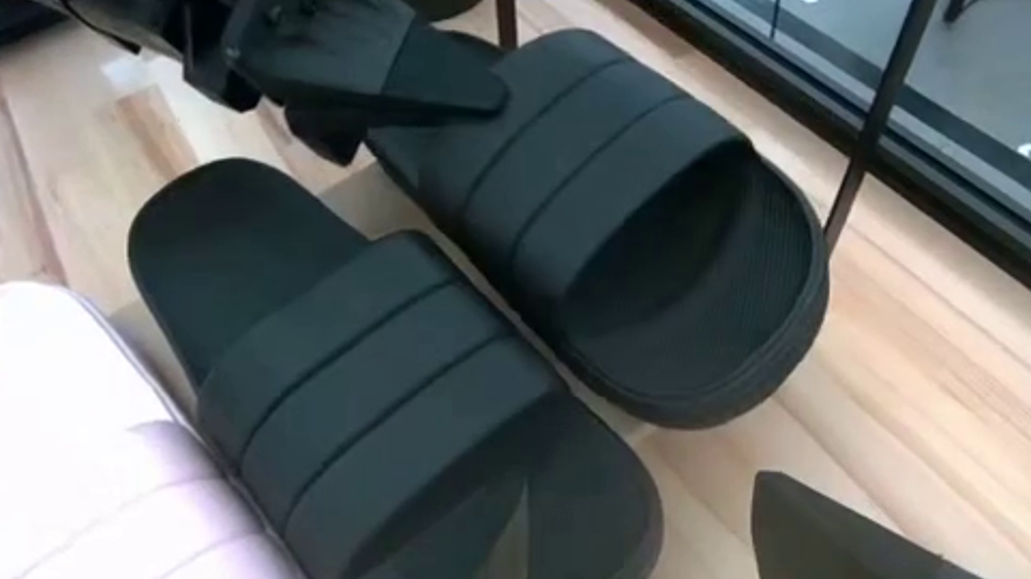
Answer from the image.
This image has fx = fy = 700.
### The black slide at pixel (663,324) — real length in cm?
~12.2 cm.

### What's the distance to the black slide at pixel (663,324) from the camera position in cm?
~22.3 cm.

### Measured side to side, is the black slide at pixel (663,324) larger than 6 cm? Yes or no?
Yes.

